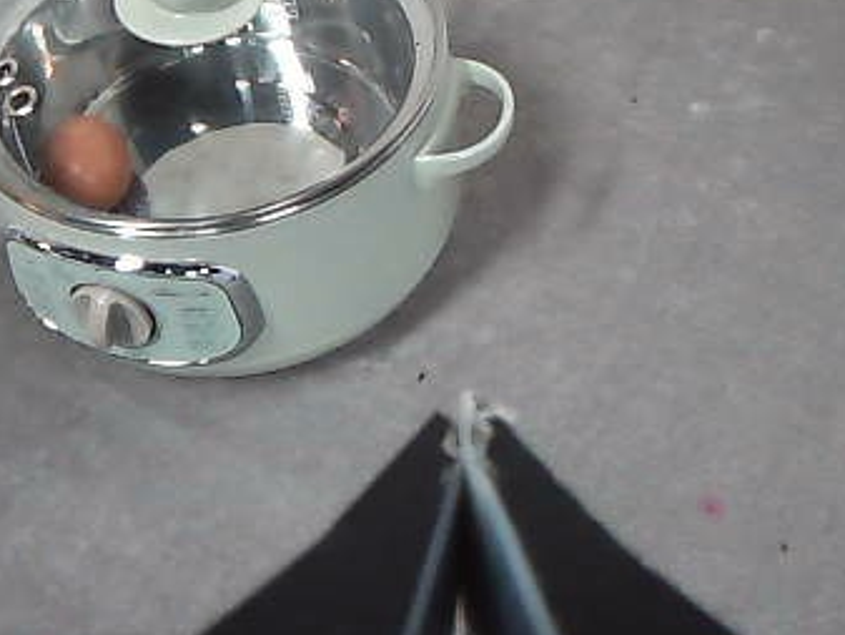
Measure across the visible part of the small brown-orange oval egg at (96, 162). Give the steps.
Physical span ≈ 5.3 cm
Edges: (47, 138), (135, 182)
Apparent span = √((135 - 47)² + (182 - 138)²) = 98 px
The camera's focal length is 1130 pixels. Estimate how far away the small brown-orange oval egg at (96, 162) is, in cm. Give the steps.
Distance from the camera = focal length · physical span / apparent span = 1130 · 5.3 / 98 = 61.1 cm
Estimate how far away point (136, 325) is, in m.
0.50
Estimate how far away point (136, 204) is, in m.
0.61
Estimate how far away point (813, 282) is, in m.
0.62
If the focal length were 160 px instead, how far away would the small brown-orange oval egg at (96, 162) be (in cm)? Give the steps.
Distance from the camera = focal length · physical span / apparent span = 160 · 5.3 / 98 = 8.7 cm
